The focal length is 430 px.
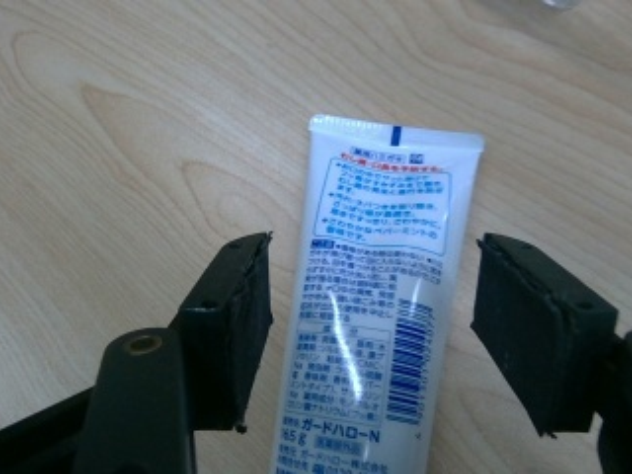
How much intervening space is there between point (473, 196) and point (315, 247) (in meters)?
0.06

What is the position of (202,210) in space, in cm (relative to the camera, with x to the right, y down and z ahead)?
(-4.1, -1.0, 16.0)

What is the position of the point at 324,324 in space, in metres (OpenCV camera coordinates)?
(0.003, 0.024, 0.119)

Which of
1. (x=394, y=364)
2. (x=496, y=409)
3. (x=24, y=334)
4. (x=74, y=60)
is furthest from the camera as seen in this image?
(x=74, y=60)

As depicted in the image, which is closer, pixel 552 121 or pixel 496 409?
pixel 496 409

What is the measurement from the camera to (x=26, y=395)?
0.489 ft

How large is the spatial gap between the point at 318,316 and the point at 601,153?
12.0 centimetres

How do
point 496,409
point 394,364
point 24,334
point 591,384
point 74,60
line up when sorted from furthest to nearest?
point 74,60, point 24,334, point 496,409, point 394,364, point 591,384

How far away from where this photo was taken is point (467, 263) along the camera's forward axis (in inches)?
5.75

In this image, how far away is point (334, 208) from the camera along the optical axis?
0.14 metres

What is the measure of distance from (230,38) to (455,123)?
0.319ft

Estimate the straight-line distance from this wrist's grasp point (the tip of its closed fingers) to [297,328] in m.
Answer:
0.03

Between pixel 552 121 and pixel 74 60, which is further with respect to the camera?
pixel 74 60

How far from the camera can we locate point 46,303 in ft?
0.51

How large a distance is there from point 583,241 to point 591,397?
0.09m

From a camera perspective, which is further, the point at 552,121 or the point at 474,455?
the point at 552,121

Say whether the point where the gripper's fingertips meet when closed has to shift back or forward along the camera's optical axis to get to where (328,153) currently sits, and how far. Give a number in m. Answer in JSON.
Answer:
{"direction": "forward", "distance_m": 0.037}

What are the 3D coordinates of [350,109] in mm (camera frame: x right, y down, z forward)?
(13, -49, 164)

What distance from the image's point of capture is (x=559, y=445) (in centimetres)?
13.0

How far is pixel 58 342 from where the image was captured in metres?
0.15

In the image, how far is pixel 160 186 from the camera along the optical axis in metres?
0.16

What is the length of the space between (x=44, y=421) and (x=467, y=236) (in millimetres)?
128

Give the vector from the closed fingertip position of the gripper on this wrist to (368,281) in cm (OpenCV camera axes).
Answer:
(0.1, 0.6, 1.1)

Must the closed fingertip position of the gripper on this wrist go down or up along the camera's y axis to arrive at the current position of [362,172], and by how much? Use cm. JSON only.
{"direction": "up", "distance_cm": 2.9}

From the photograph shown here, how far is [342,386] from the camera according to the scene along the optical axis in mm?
112

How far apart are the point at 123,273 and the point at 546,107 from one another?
0.549ft

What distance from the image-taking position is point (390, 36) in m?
0.17
